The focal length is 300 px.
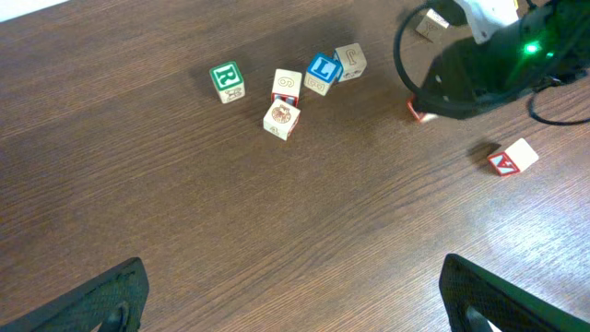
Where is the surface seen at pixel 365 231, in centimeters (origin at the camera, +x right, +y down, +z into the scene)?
(7.7, 7.1, 33.1)

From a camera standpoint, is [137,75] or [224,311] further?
[137,75]

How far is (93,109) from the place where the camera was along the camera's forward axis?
338 millimetres

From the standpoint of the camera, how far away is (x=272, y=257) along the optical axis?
31.6 cm

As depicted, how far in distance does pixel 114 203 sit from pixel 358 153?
0.898ft

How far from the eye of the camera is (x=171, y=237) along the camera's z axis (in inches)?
12.30

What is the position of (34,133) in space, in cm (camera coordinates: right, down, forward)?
(-28.8, -3.7, 32.6)

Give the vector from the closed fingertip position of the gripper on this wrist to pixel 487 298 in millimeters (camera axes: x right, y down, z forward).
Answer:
(48, -1, -22)

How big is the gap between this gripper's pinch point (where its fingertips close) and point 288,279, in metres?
0.23

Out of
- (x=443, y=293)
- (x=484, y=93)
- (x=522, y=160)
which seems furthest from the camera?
(x=522, y=160)

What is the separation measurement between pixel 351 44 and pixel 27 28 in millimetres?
387

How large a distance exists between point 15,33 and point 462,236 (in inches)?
22.57

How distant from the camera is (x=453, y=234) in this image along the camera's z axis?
1.111ft

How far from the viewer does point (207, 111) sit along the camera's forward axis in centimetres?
35.0

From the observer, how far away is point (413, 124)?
368 mm

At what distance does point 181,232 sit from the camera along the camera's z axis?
1.031 ft

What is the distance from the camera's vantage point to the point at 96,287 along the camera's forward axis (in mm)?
73

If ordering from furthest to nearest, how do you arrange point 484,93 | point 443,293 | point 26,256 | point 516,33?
point 26,256 → point 484,93 → point 516,33 → point 443,293

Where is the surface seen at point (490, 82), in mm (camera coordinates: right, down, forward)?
(164, -71, 250)

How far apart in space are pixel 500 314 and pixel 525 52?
0.745 ft

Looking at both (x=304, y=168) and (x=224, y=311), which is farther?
(x=304, y=168)

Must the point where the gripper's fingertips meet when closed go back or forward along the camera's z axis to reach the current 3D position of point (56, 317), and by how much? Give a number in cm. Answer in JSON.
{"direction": "back", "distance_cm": 3.4}

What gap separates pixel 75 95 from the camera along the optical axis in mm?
340

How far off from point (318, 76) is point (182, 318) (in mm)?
292

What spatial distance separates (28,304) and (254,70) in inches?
13.23

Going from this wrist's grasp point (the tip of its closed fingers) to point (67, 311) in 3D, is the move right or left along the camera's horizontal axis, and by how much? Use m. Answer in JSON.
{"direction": "left", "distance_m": 0.048}

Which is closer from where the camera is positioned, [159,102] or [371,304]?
[371,304]
